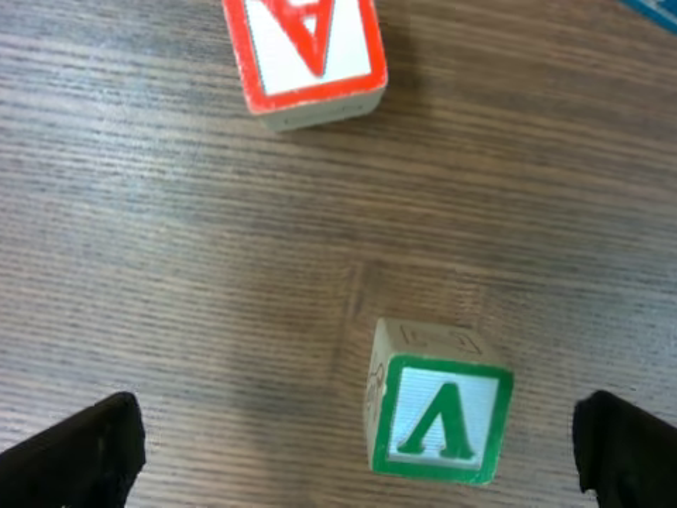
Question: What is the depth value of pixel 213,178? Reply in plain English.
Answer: It's roughly 5.0 in from the lens.

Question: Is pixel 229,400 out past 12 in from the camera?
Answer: No.

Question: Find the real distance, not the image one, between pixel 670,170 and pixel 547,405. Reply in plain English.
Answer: That's roughly 3.1 in.

